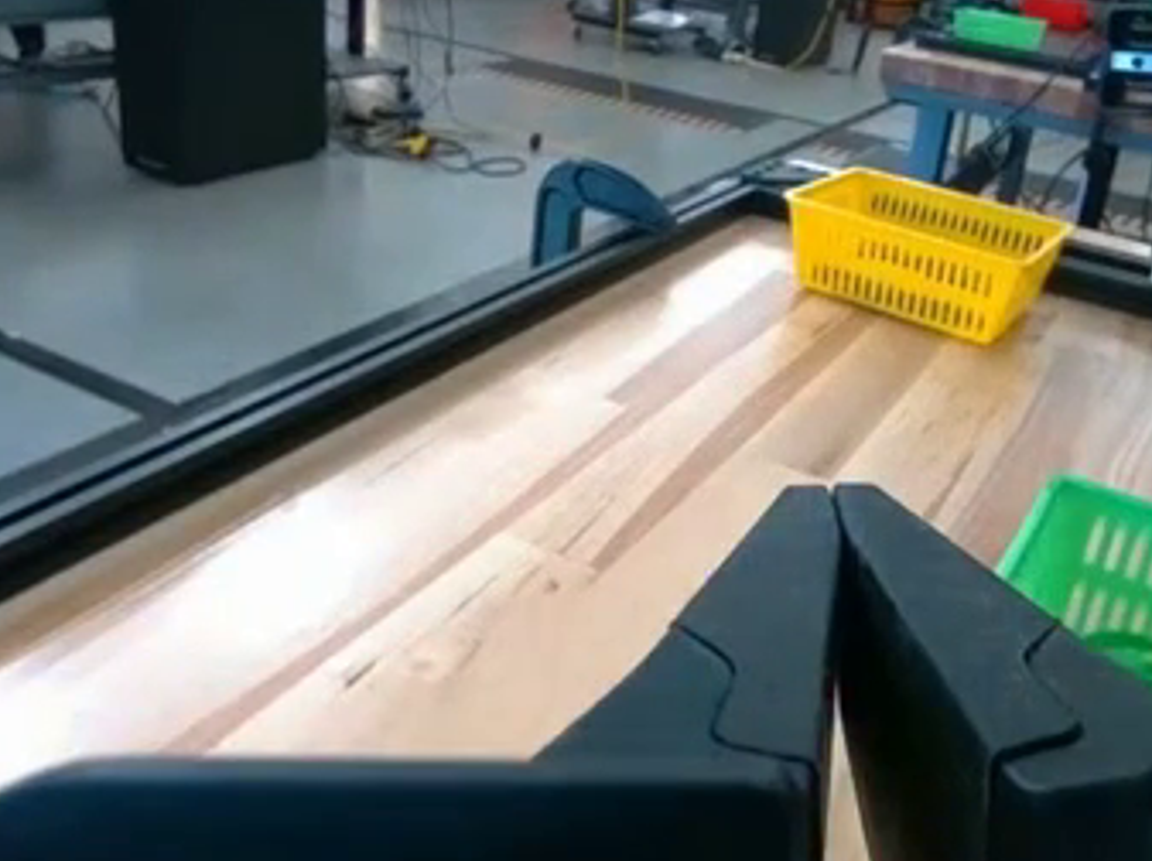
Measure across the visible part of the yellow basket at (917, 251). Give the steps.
Physical size ≈ 14.6 cm
Edges: (792, 218), (1036, 286)
Size in pixels = √((1036 − 792)² + (286 − 218)²) = 253 px
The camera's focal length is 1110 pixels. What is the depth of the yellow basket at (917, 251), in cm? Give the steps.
Depth = focal length × physical size / size in pixels = 1110 × 14.6 / 253 = 64.1 cm
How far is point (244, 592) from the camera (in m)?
0.352
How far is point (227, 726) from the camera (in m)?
0.301
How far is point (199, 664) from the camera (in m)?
0.319
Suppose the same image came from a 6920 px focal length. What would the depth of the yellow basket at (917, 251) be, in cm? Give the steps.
Depth = focal length × physical size / size in pixels = 6920 × 14.6 / 253 = 399.3 cm
